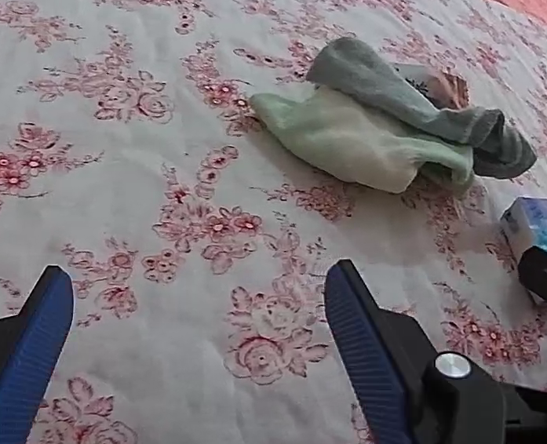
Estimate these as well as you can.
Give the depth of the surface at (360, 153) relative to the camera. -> approximately 20.1 cm
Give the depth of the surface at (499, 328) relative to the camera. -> approximately 19.5 cm
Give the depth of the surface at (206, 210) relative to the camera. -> approximately 18.6 cm
